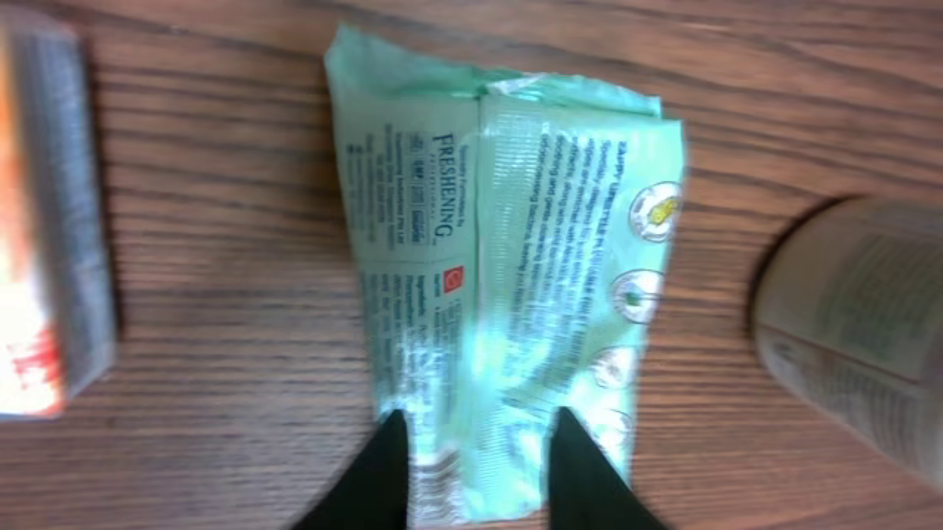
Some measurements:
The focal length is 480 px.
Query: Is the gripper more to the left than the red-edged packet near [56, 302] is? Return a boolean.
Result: false
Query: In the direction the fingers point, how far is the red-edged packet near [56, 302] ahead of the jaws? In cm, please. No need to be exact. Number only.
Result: 1
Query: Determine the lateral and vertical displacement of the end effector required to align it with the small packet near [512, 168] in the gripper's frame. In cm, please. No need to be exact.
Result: right: 1 and up: 5
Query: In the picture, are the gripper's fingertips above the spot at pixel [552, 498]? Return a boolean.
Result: true
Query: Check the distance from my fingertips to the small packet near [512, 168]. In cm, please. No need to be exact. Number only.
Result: 5
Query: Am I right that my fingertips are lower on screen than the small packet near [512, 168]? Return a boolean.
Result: true
